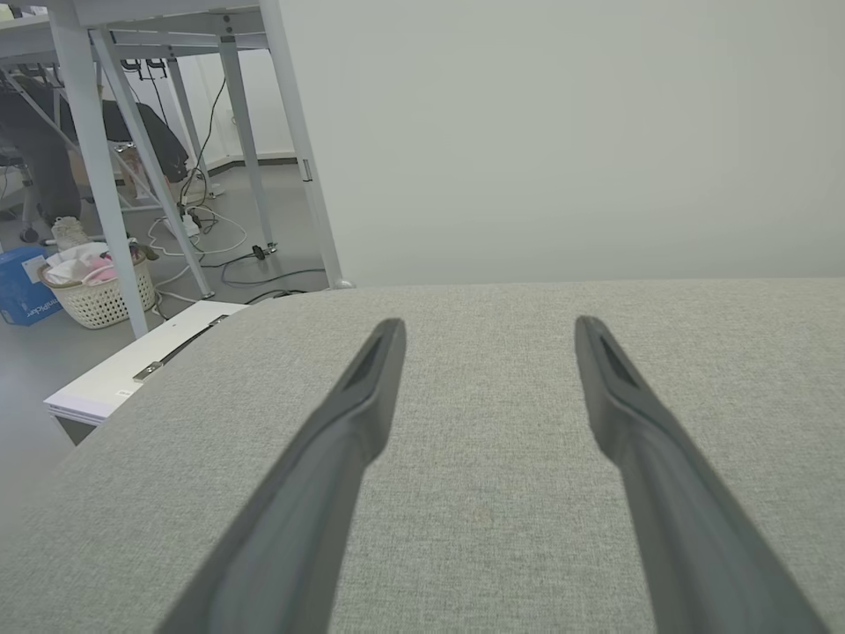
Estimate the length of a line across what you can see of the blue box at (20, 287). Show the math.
True size ≈ 22.5 cm
Opposite edges: (5, 252), (35, 321)
Apparent size = √((35 − 5)² + (321 − 252)²) = 75 px
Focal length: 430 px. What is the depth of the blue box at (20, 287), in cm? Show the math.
Depth = focal length × true size ÷ apparent size = 430 × 22.5 ÷ 75 = 129.0 cm
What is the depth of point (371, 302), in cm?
46.1
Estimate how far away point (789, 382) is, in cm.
29.4
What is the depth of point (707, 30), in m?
0.516
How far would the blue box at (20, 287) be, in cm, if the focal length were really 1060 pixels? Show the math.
Depth = focal length × true size ÷ apparent size = 1060 × 22.5 ÷ 75 = 318.0 cm
